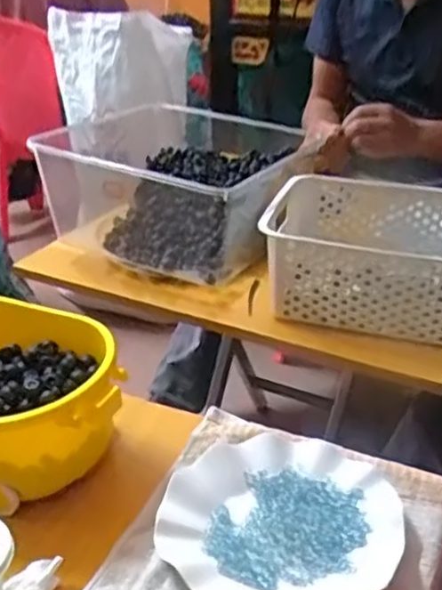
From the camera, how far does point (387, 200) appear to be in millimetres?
892

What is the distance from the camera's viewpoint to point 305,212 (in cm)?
92.6

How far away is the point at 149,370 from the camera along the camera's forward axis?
1454 mm

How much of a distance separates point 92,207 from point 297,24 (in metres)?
0.75

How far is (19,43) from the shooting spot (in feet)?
5.68

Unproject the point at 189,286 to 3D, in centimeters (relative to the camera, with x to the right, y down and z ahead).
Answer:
(-3.9, -0.8, 85.0)

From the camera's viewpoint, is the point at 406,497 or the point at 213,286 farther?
the point at 213,286

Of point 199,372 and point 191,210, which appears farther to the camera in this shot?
point 199,372

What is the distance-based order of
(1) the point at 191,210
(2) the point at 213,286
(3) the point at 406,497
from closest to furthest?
(3) the point at 406,497, (2) the point at 213,286, (1) the point at 191,210

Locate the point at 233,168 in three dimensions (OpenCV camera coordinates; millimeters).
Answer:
(19, -180, 1029)

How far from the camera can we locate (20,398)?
1.760 ft

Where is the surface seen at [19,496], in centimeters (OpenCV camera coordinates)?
(-16.0, 15.8, 50.4)

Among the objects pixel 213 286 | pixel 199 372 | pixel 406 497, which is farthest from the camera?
pixel 199 372

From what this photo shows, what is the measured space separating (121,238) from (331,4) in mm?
679

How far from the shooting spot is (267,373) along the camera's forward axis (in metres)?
1.23

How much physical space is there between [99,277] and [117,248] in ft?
0.15

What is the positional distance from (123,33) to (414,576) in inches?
50.68

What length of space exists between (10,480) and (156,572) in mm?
136

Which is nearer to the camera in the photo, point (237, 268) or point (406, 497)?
point (406, 497)

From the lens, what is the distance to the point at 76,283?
903 mm

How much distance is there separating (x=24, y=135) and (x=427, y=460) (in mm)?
1499

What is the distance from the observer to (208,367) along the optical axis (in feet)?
4.06

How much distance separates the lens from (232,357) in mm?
1219
